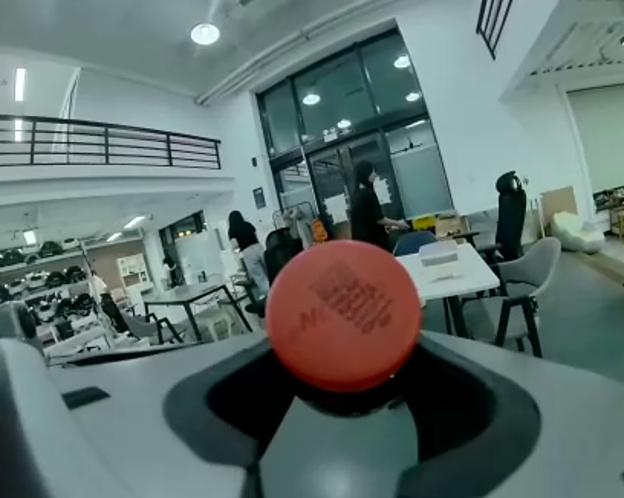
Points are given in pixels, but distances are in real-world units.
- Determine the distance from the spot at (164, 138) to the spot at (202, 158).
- Roughly 95 cm.
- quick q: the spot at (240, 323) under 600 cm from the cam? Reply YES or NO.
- YES.
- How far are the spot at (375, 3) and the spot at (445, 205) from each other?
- Roughly 386 cm.
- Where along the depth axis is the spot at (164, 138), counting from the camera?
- Roughly 405 cm.
